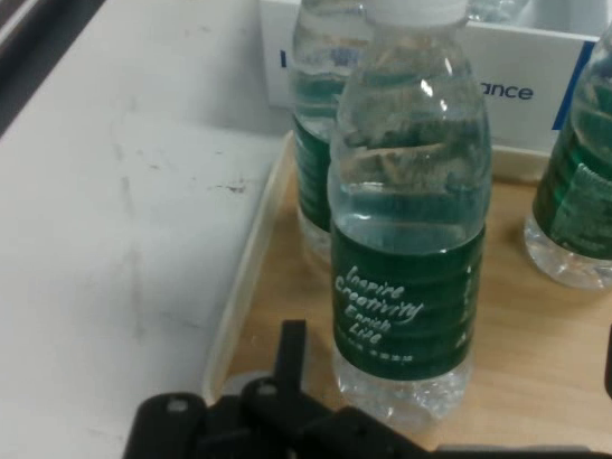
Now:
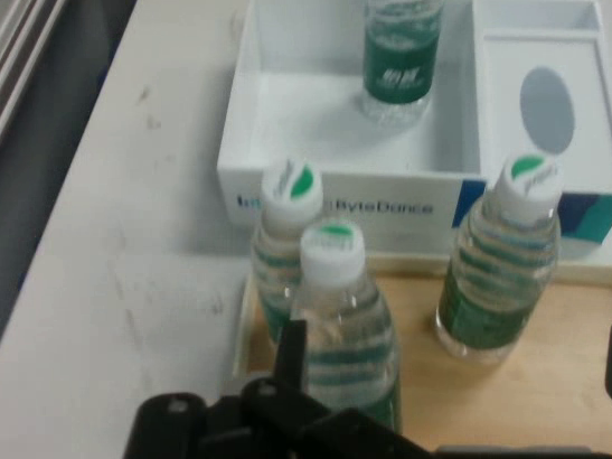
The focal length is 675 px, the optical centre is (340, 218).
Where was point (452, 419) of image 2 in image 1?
[538, 352]
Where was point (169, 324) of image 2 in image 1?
[175, 198]
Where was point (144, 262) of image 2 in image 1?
[156, 130]
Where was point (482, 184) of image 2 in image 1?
hidden
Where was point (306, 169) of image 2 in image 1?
out of view
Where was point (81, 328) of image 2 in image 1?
[64, 190]
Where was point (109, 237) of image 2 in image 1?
[118, 100]
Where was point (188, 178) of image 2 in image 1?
[224, 50]
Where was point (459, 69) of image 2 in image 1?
out of view
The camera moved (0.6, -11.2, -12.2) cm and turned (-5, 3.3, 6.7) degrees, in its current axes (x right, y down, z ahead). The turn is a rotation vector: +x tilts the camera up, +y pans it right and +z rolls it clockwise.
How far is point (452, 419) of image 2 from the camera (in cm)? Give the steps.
In image 1: (538, 352)
Lens distortion: small
Without the rotation = (538, 352) rotated by (5, -3.3, -6.7) degrees = (505, 269)
Parallax in y = 269 - 419 = -150 px
Pixels from centre = 269 - 218 = 51 px
Depth = (focal length · move down - pixels from centre · move ahead) / parallax = (675 · (-11.2) - 51 · (-12.2)) / (-150) = (-7560 - (-622.2)) / (-150) = -6937.8 / (-150) = 46.3 cm
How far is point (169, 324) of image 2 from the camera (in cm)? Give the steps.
In image 1: (175, 198)
Lens distortion: small
Without the rotation = (175, 198) rotated by (5, -3.3, -6.7) degrees = (128, 160)
Parallax in y = 160 - 324 = -164 px
Pixels from centre = 160 - 218 = -58 px
Depth = (focal length · move down - pixels from centre · move ahead) / parallax = (675 · (-11.2) - (-58) · (-12.2)) / (-164) = (-7560 - 707.6) / (-164) = -8267.6 / (-164) = 50.4 cm
